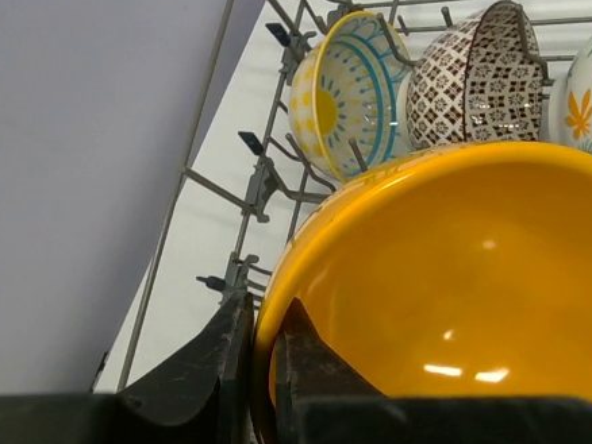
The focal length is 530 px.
What is the distance between the camera and the surface at column 471, row 197 in mm? Just the number.
151
How far from the camera would you say the surface at column 92, row 35 is in mm? Just the number.
425
How far away does the surface at column 425, row 319 sit from the point where this was shot in mm? Just the number.
173
What's the straight distance from the surface at column 566, row 53 over to the surface at column 462, row 304 in mm? Just the number.
291
Distance of the surface at column 47, row 105 from the lens in mm? Just the number.
411
Is the surface at column 261, row 271 nearer than 200 millimeters to the camera or not? Return a boolean.
false
I'm checking: the surface at column 566, row 53 further than 900 millimeters from the camera? Return a boolean.
false
How much distance separates the camera from the surface at column 462, row 304 in mm? Just the number.
171
